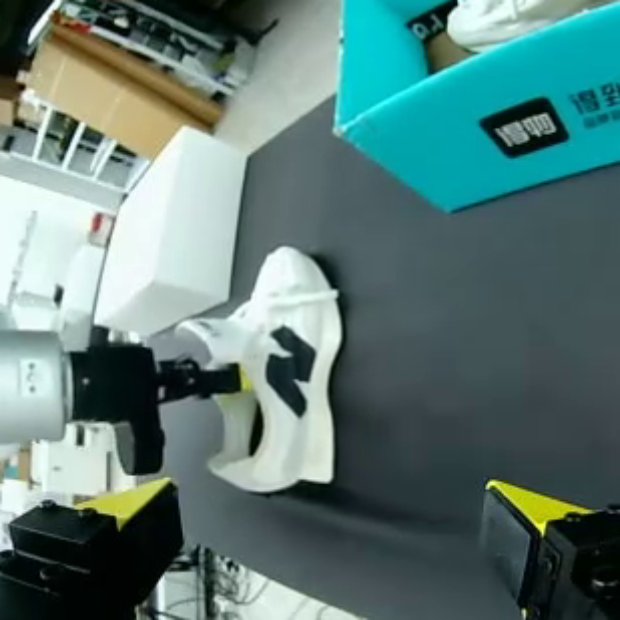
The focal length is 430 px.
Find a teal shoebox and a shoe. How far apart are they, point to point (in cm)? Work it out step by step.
Teal shoebox: pixel (480, 125), depth ≈ 26.9 cm
Shoe: pixel (283, 336), depth ≈ 45.2 cm
Offset in the image plane ≈ 22.1 cm
Depth offset = 45.2 - 26.9 = 18.3 cm
Distance = √(offset in the image plane² + depth offset²) = √(22.1² + 18.3²) = 28.7 cm
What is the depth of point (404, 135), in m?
0.291
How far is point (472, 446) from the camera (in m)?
0.337
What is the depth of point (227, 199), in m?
0.707
